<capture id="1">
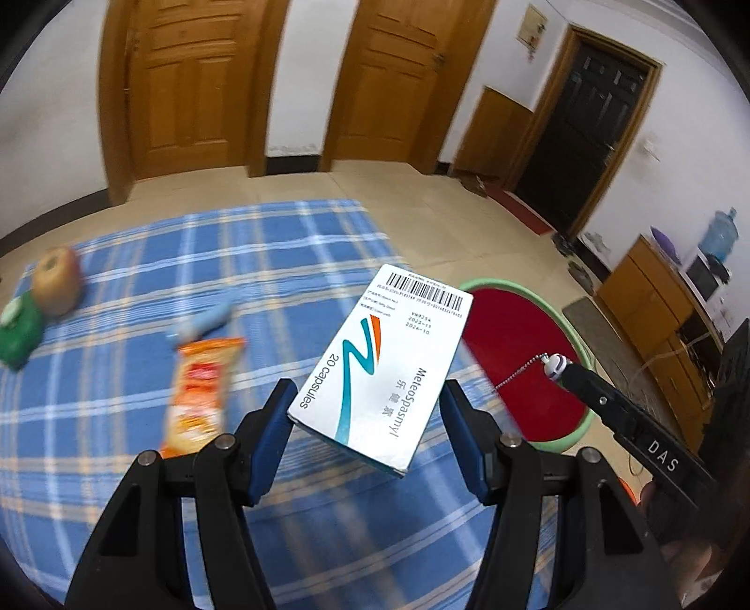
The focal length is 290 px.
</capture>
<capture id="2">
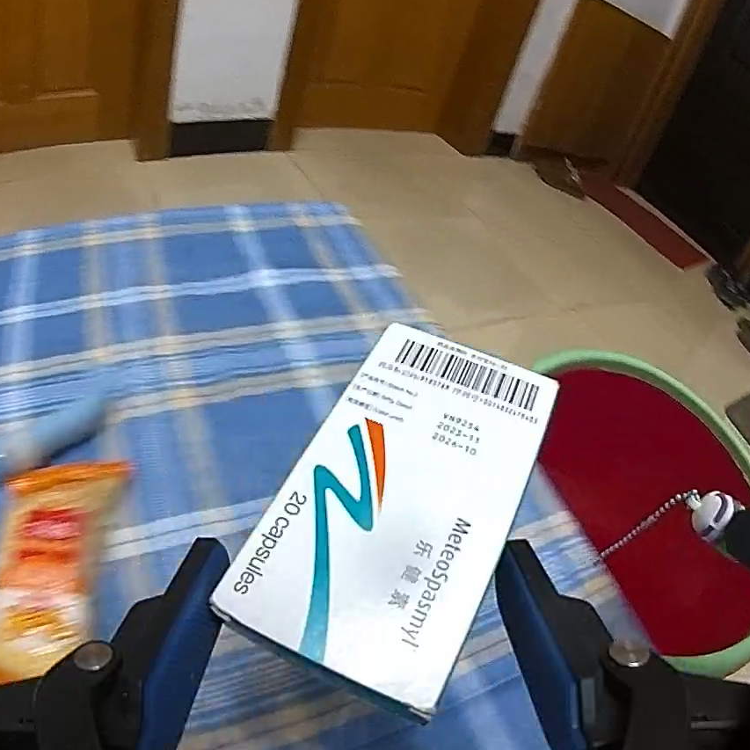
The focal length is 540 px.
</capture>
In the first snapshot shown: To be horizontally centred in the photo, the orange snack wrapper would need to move right.
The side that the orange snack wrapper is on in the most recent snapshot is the left.
